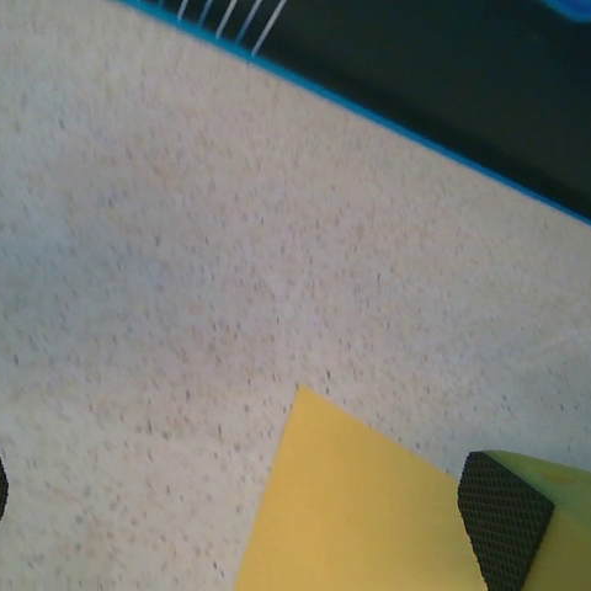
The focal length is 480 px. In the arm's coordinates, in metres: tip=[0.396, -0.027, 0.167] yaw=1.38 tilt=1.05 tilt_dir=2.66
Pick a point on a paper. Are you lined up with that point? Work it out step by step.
Paper: at (361, 505)
Spot straight below the gripper: (79, 519)
Gap right in the image ≈ 0.161 m
Gap up in the image ≈ 0.013 m
Image right, in the arm's axes = (cos(yaw), sin(yaw)) = (cos(1.38), sin(1.38)) = (0.190, 0.982)
Image up, in the arm's axes = (-sin(yaw), cos(yaw)) = (-0.982, 0.190)
Move = gap right * image right + gap up * image up = 0.161 * (0.190, 0.982) + 0.013 * (-0.982, 0.190) = (0.018, 0.161) m
Goal = tip + move = (0.396, -0.027) + (0.018, 0.161) = (0.414, 0.134) m
Length of the move = sqrt(0.018^2 + 0.161^2) = 0.162 m
Lined up (within 0.02 m)? 0.162 >= 0.02, so no
